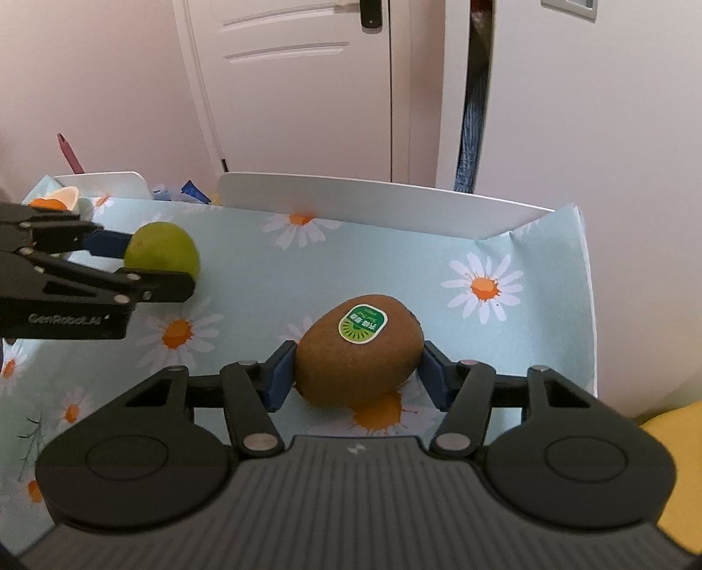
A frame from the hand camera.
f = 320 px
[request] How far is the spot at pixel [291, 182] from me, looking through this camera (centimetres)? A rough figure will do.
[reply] The spot at pixel [291, 182] is at a depth of 24 cm.
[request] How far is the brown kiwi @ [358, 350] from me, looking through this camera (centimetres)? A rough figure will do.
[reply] The brown kiwi @ [358, 350] is at a depth of 12 cm.
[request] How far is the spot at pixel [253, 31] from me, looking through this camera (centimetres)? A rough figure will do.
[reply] The spot at pixel [253, 31] is at a depth of 89 cm.
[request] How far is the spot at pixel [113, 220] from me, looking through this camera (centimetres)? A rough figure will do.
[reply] The spot at pixel [113, 220] is at a depth of 29 cm.
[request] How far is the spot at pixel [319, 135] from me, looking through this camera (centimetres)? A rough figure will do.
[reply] The spot at pixel [319, 135] is at a depth of 115 cm.
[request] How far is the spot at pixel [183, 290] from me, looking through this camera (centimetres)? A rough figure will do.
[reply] The spot at pixel [183, 290] is at a depth of 17 cm.
